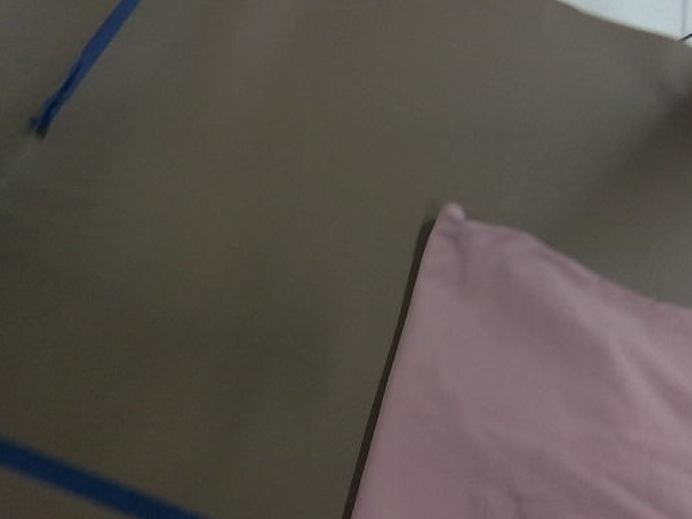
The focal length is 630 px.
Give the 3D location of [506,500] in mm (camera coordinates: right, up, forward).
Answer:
(62, -93, 245)

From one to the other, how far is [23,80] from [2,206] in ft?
0.207

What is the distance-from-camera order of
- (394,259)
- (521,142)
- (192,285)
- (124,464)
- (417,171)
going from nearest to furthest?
(124,464), (192,285), (394,259), (417,171), (521,142)

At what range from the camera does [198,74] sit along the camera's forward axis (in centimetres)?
29.2

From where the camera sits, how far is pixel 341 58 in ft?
1.021

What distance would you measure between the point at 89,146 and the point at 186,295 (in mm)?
81

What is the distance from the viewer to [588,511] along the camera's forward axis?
0.813 ft

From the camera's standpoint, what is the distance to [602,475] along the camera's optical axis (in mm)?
254

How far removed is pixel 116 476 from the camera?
8.70 inches

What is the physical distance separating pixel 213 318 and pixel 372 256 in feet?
0.240

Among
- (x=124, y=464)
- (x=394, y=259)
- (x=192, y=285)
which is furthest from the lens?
(x=394, y=259)

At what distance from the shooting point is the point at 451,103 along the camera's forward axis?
12.44 inches

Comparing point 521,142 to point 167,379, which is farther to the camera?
point 521,142

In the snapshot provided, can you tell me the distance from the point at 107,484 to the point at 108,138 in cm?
14.4

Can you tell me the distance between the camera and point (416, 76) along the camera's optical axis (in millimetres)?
317

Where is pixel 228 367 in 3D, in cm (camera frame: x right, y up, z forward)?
(-4.6, -4.2, 24.3)

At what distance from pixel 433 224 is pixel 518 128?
0.076 m

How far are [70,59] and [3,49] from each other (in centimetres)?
3.0

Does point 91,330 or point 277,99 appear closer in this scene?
point 91,330

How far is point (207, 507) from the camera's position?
0.223 meters

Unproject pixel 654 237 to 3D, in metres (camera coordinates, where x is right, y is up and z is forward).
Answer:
(0.149, 0.010, 0.309)

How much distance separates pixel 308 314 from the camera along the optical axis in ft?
0.846

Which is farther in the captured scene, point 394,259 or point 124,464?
point 394,259
